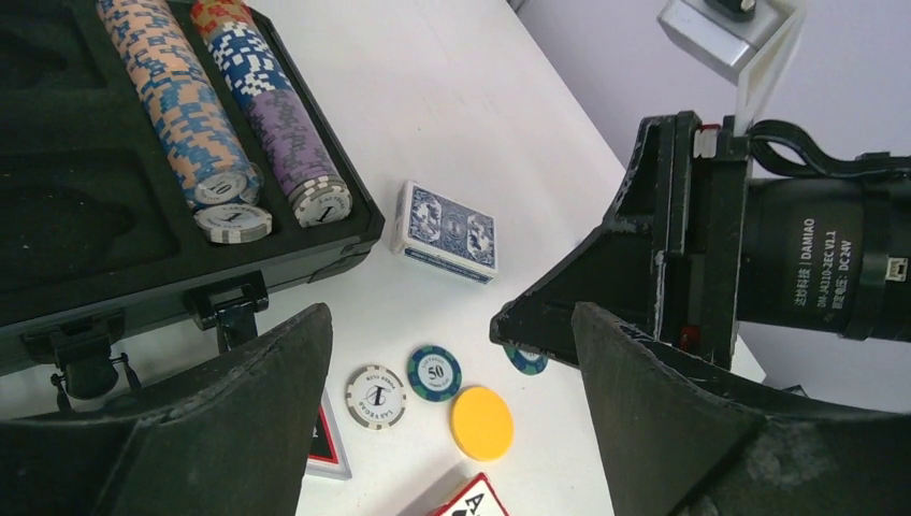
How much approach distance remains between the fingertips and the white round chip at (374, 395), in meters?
For the fingertips to be even with the white round chip at (374, 395), the arm must advance 0.038 meters.
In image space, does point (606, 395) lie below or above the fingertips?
In the 2D image, point (606, 395) is below the fingertips.
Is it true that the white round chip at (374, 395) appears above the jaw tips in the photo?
No.
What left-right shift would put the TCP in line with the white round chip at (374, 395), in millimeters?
I need to move sideways to line up with the white round chip at (374, 395), and the move is 51 millimeters to the left.
